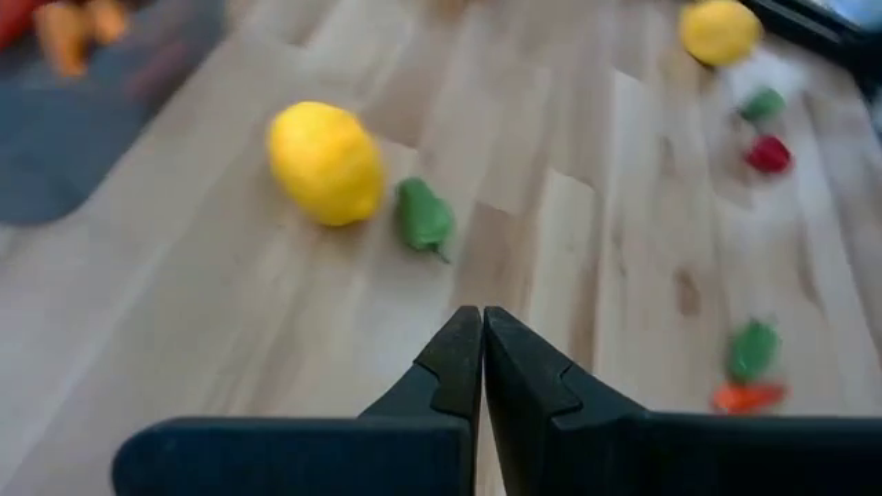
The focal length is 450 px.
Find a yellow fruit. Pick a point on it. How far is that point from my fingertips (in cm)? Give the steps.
Where the fingertips would meet: pixel (485, 330), depth ≈ 11.0 cm
Yellow fruit: pixel (325, 167), depth ≈ 20.0 cm
Forward = object depth - fingertip depth = 20.0 - 11.0 = 9.0 cm
Right of the fingertips ≈ -6.3 cm
Down from the fingertips ≈ -5.7 cm
Total distance = √(forward² + right² + down²) = √(9.0² + (-6.3)² + (-5.7)²) = 12.4 cm
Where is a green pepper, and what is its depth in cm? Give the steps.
Location: (423, 212)
Edge pixels: (398, 218), (454, 221)
Span in pixels = √((454 - 398)² + (221 - 218)²) = 56 px
Physical span ≈ 3.0 cm
Distance from the camera = focal length · physical span / span in pixels = 450 · 3.0 / 56 = 24.1 cm
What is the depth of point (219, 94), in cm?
25.3
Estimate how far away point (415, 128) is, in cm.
28.5
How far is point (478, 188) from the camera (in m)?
0.277
